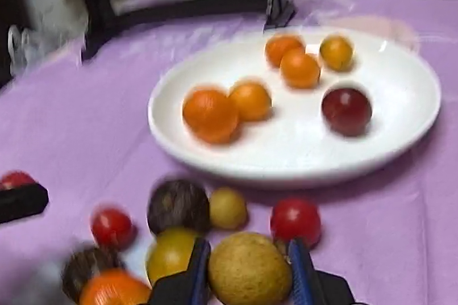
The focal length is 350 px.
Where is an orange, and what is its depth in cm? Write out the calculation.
Location: (211, 115)
Opposite edges: (189, 93), (233, 137)
Apparent span = sqrt((233 - 189)^2 + (137 - 93)^2) = 62 px
Physical span ≈ 4.8 cm
Depth = focal length * physical span / apparent span = 350 * 4.8 / 62 = 27.1 cm
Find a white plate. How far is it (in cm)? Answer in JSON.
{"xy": [292, 149], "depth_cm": 26.6}
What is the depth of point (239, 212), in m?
0.214
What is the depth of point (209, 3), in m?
0.515
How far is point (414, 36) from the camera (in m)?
0.383
